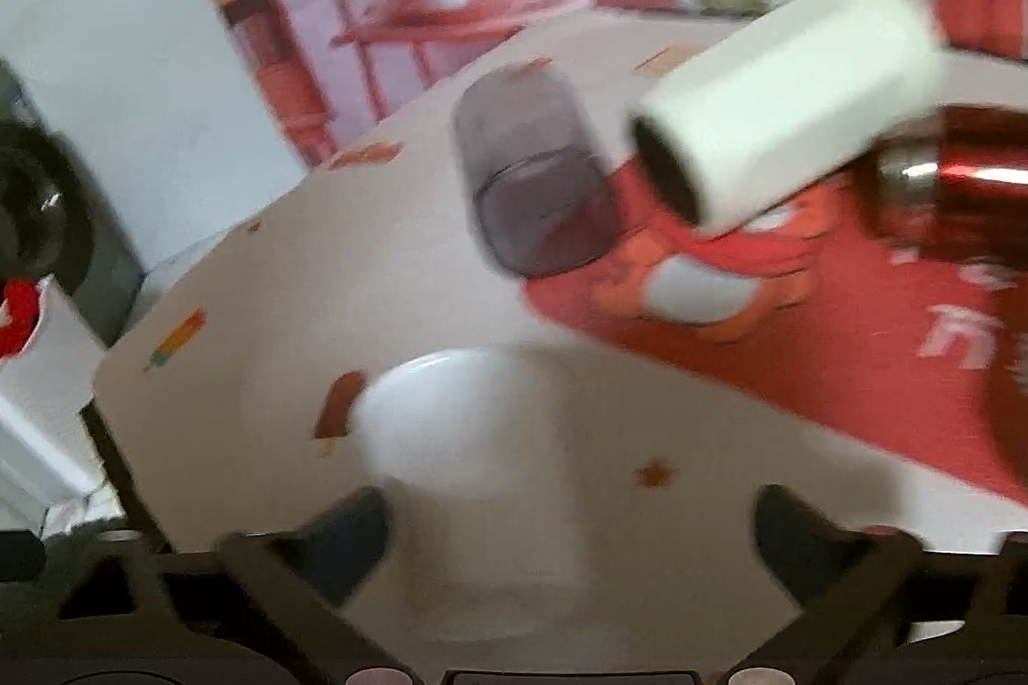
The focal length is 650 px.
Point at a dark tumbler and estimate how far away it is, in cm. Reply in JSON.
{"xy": [532, 166], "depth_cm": 25.5}
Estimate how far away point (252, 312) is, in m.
0.348
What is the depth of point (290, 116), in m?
1.097
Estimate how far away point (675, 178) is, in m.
0.265
